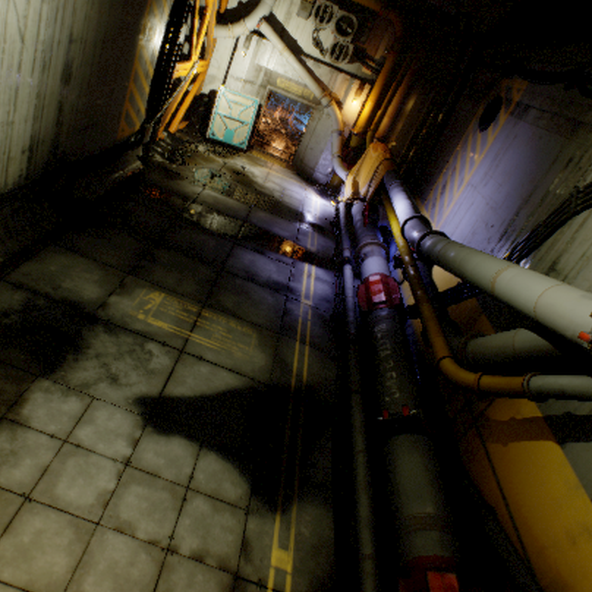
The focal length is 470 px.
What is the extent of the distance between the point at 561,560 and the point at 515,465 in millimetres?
1262

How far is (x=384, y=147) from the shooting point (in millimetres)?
16737

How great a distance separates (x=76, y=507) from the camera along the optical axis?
15.5 feet

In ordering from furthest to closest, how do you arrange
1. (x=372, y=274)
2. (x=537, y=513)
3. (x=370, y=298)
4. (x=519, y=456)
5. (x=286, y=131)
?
(x=286, y=131), (x=372, y=274), (x=370, y=298), (x=519, y=456), (x=537, y=513)

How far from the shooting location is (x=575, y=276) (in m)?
6.50

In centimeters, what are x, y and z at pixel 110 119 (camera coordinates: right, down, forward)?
(-425, -404, 1022)

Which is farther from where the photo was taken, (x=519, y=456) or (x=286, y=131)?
(x=286, y=131)

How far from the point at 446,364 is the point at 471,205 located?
16.8 feet

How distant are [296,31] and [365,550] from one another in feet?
55.6

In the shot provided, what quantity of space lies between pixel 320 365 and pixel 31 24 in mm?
6949

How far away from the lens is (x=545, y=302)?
190 inches

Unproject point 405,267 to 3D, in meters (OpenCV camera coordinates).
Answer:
(2.15, -0.60, 9.58)

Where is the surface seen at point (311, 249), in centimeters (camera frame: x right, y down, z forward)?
(37, -130, 1284)

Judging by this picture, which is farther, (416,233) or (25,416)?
(416,233)

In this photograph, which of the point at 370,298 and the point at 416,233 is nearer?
the point at 416,233

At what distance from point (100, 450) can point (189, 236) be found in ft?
20.1

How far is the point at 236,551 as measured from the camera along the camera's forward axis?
510cm

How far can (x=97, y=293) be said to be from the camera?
7.58 m

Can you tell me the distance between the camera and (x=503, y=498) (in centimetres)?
622

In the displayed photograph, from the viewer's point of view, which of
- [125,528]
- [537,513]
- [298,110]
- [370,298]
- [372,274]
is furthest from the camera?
[298,110]

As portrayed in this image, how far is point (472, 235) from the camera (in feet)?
32.3

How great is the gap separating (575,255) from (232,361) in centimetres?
517

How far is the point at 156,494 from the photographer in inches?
205
